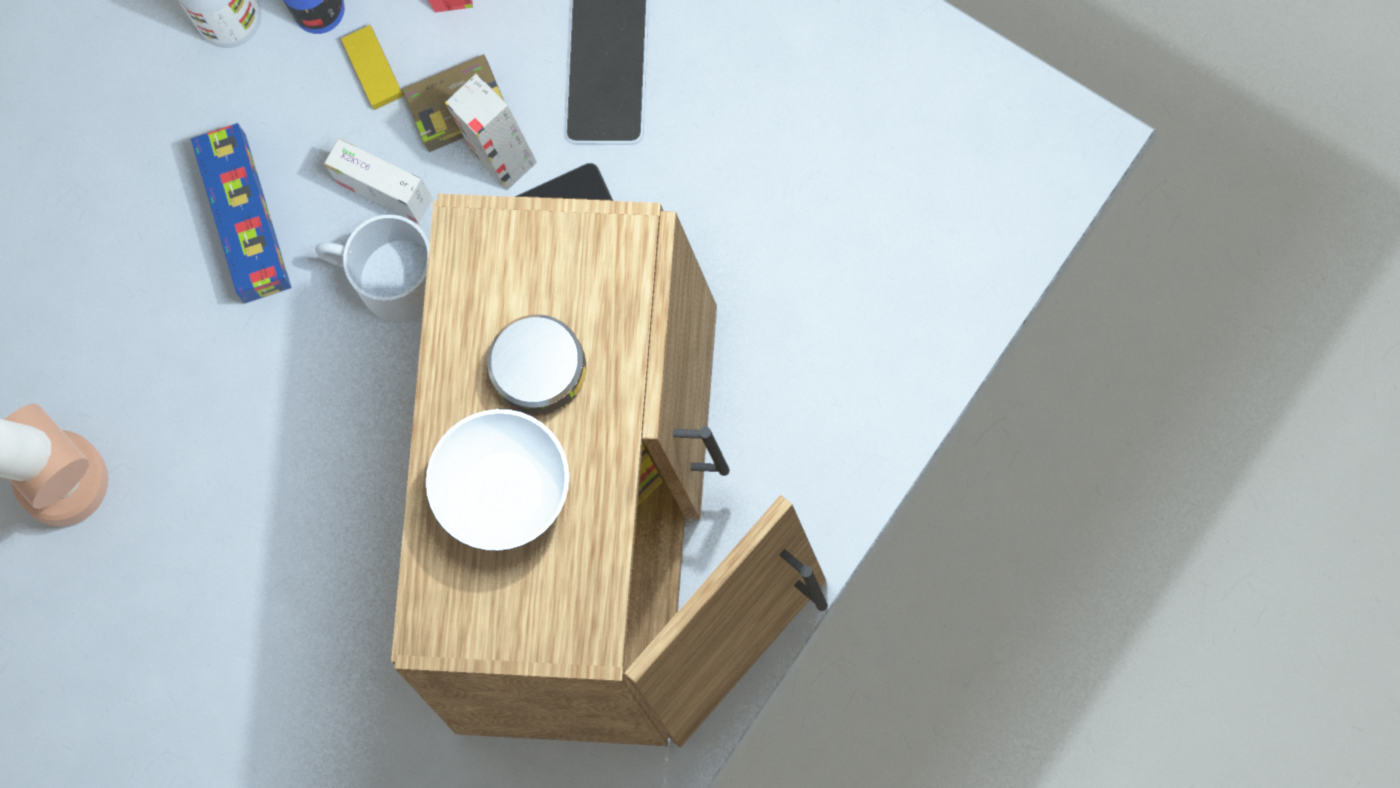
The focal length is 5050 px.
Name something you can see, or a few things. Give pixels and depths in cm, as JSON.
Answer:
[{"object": "block", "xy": [372, 67], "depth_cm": 492.4}]

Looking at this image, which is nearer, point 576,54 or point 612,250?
point 612,250

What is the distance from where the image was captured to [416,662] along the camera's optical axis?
4450 mm

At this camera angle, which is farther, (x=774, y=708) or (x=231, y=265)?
(x=774, y=708)

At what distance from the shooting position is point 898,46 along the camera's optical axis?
192.29 inches

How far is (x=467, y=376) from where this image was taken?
4508mm

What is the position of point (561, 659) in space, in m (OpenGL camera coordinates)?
(-0.122, -0.233, -4.436)

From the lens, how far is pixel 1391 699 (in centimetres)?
544.6

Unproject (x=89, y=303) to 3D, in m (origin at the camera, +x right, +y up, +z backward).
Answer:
(-0.594, 0.088, -4.917)

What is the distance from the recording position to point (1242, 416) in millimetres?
5541

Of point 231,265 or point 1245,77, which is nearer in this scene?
point 231,265

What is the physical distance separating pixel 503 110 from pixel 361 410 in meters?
0.344

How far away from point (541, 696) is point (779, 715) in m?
1.016

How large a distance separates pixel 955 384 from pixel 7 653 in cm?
94.3

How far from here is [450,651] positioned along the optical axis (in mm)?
4449

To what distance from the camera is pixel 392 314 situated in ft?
15.899

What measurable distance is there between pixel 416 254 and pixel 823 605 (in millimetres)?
562

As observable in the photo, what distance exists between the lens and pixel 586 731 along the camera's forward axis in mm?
4698
